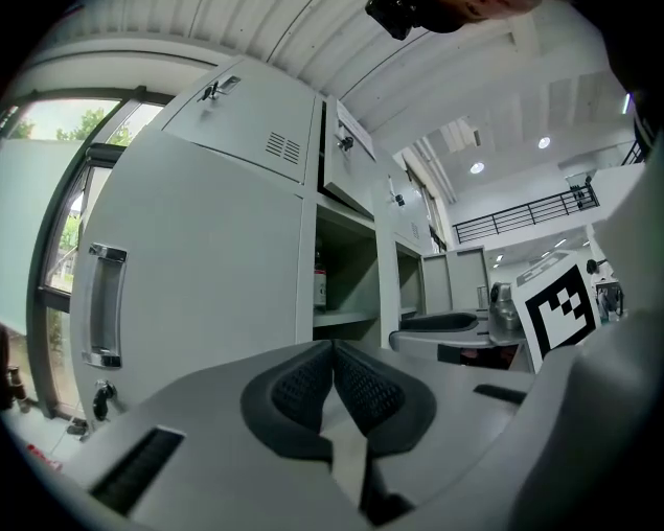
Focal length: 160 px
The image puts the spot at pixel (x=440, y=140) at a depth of 3.31 meters.
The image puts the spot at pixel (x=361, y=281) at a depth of 0.52 meters.
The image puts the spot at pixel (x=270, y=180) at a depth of 0.23 meters.
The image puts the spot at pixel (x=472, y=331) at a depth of 0.12 meters.
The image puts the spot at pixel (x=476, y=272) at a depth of 0.48 meters.
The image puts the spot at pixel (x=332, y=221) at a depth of 0.34 meters.
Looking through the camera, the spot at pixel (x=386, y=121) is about 1.30 meters away.
